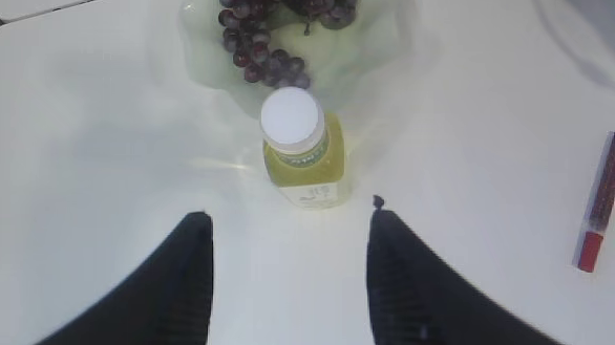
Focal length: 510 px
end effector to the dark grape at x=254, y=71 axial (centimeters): 41
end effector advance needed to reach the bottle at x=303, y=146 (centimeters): 19
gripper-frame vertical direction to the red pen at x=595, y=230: down
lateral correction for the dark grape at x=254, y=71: left
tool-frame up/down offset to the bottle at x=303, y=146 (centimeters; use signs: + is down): 6
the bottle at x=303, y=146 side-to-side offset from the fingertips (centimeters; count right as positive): 1
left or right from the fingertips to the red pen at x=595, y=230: right
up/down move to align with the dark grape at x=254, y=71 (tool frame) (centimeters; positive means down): 8
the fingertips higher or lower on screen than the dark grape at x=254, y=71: lower
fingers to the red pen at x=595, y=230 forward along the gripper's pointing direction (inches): 12
